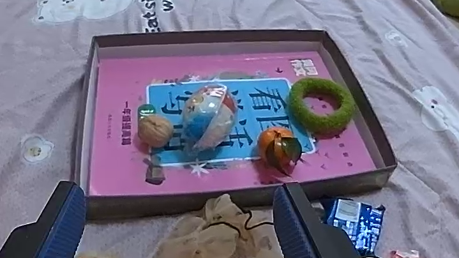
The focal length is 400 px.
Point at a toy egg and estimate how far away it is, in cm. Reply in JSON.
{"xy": [208, 112], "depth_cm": 35.5}
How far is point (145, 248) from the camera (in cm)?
30.2
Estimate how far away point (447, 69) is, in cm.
47.8
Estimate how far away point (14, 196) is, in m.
0.326
